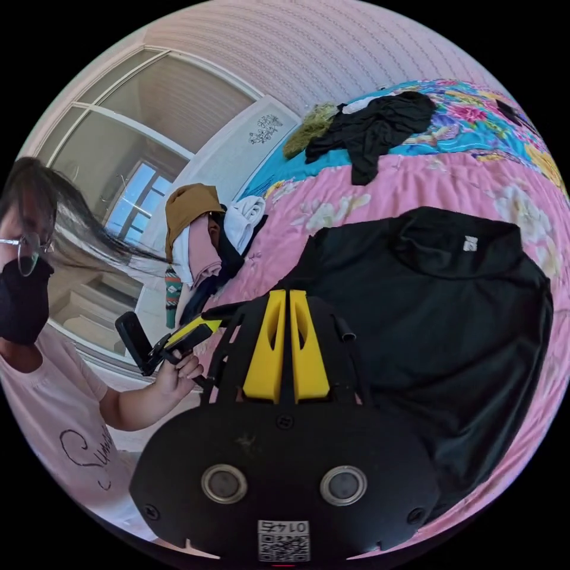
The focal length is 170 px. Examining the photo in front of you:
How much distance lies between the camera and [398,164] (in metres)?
0.22

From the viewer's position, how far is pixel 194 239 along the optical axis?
1.334 ft

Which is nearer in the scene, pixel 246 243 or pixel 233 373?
pixel 233 373

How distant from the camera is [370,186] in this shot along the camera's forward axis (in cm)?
24.5

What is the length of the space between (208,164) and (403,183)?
3.678 ft

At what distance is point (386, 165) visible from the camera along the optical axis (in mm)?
239

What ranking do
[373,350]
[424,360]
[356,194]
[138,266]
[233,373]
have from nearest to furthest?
[233,373]
[424,360]
[373,350]
[356,194]
[138,266]

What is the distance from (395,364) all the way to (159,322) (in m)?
1.38

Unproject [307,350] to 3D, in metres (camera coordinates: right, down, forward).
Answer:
(0.010, 0.028, 0.074)

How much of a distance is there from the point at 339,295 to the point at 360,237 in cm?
9.1

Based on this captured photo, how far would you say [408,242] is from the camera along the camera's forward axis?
0.17 m

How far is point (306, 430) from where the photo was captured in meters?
0.04

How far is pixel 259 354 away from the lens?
0.07m

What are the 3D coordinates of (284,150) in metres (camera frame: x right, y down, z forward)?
(-0.015, -0.709, 0.667)

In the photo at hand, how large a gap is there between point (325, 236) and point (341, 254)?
0.05 metres

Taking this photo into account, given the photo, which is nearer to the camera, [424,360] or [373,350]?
[424,360]

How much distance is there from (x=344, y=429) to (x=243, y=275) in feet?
1.51

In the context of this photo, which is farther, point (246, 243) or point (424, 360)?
point (246, 243)

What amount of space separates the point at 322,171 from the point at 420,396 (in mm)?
509

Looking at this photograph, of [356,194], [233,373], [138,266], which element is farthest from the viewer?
[138,266]

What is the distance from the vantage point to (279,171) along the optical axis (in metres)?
0.69

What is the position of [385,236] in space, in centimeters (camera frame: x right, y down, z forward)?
(13.1, -7.3, 19.4)

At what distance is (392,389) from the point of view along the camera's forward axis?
0.14m
